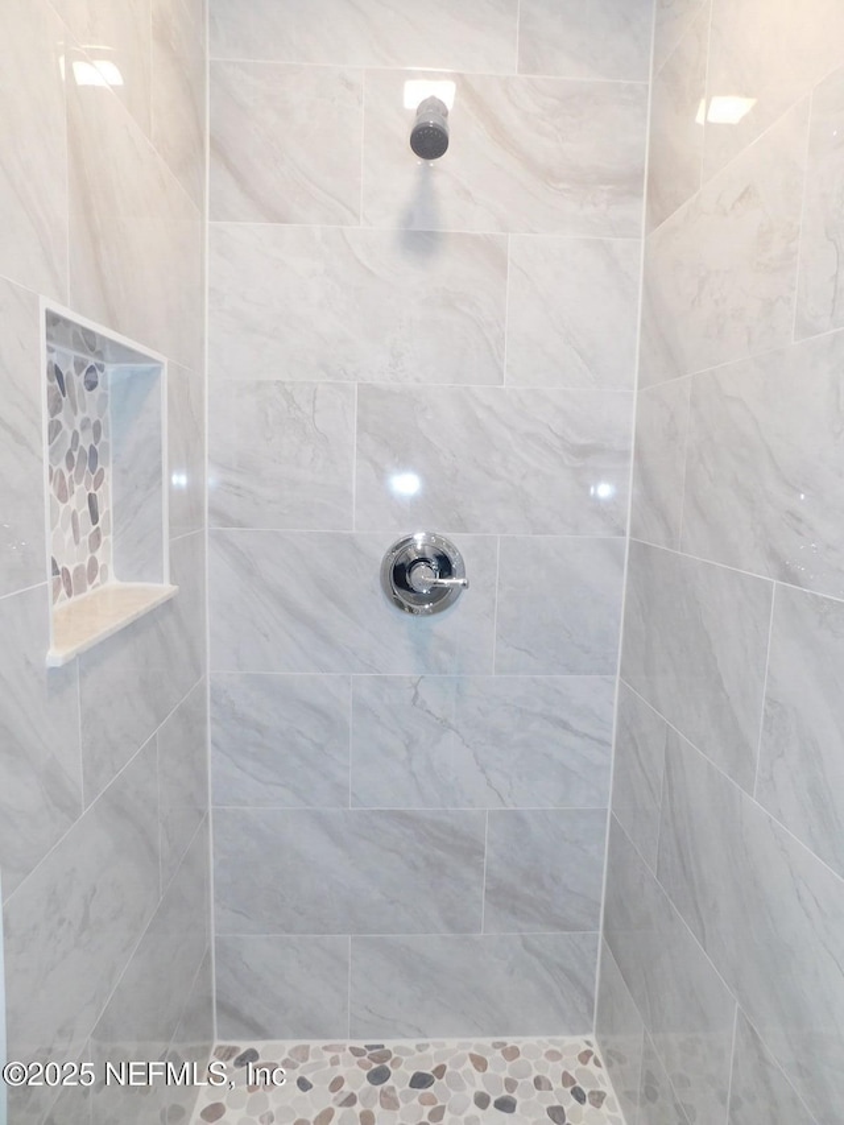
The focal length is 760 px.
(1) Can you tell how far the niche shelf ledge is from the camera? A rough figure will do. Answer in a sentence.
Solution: The niche shelf ledge sits 3 feet from the camera.
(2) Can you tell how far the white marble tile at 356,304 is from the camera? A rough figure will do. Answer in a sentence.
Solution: The white marble tile at 356,304 sits 5 feet from the camera.
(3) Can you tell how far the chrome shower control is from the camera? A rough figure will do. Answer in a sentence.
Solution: The chrome shower control sits 5 feet from the camera.
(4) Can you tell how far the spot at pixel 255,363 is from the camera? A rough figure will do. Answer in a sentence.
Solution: The spot at pixel 255,363 sits 5 feet from the camera.
